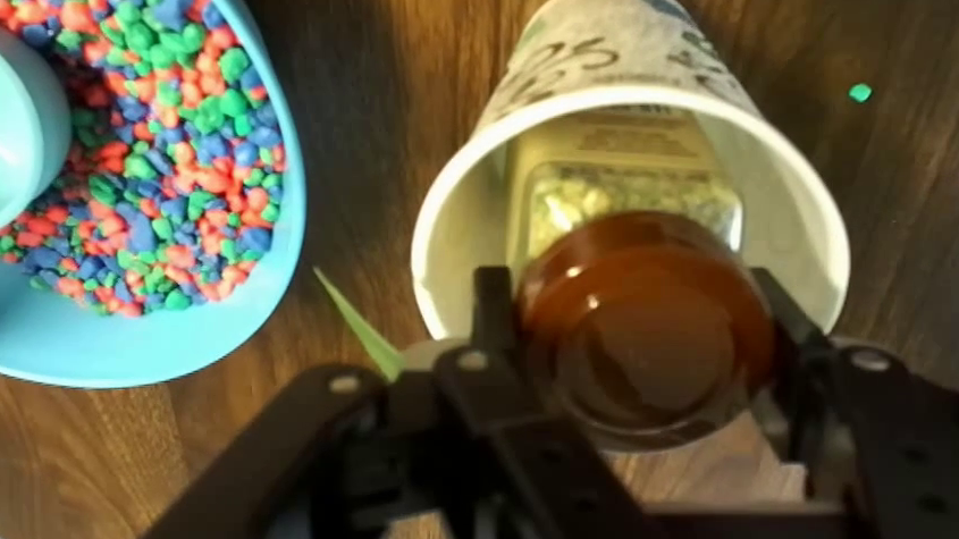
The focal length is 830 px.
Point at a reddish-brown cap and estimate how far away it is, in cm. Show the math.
Pixel: (641, 323)
Endpoints: (566, 234), (719, 428)
Span in pixels = sqrt((719 - 566)**2 + (428 - 234)**2) = 247 px
Real span ~ 4.3 cm
Depth = focal length * real span / span in pixels = 830 * 4.3 / 247 = 14.4 cm
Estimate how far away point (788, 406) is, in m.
0.139
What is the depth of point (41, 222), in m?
0.276
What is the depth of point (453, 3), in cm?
26.2
